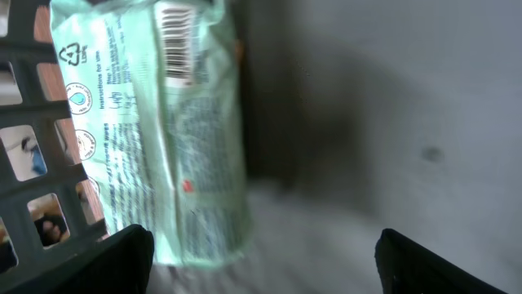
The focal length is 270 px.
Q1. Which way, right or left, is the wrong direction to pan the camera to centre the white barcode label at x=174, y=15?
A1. Right.

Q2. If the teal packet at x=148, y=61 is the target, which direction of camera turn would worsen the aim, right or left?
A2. Right.

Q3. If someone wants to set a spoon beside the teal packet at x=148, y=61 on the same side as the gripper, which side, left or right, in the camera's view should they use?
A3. Right.

